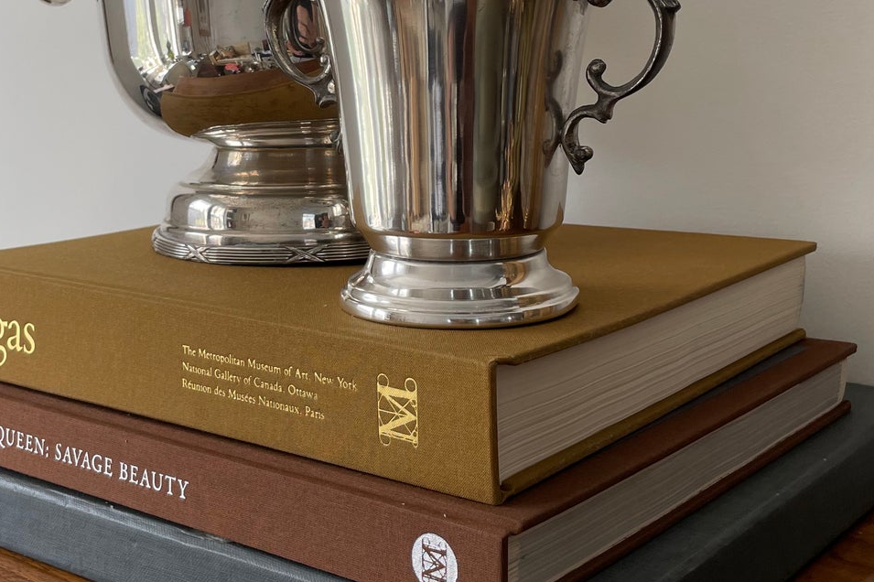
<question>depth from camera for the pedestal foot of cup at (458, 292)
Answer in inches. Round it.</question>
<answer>roughly 28 in</answer>
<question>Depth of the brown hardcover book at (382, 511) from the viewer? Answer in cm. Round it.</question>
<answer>roughly 65 cm</answer>
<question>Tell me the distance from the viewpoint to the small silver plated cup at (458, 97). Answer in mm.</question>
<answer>roughly 690 mm</answer>
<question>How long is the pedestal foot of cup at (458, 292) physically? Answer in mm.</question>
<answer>roughly 93 mm</answer>
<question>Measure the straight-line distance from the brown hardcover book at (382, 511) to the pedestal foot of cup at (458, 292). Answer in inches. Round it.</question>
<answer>roughly 4 in</answer>
